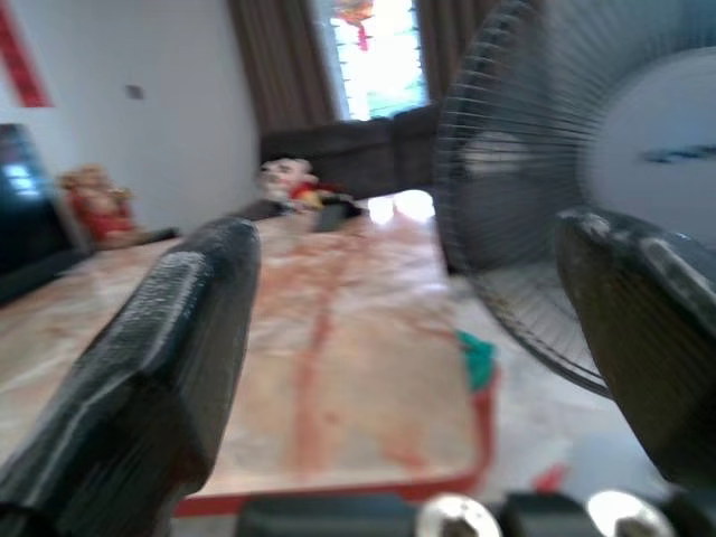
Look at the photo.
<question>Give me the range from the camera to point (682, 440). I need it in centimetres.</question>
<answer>6.5cm</answer>
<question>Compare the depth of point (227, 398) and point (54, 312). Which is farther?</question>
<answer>point (54, 312)</answer>
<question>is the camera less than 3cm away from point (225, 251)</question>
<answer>no</answer>
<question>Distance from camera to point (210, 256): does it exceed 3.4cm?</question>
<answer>yes</answer>
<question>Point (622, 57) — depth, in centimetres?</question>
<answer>25.0cm</answer>
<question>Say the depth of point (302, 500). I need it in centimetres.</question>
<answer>5.3cm</answer>
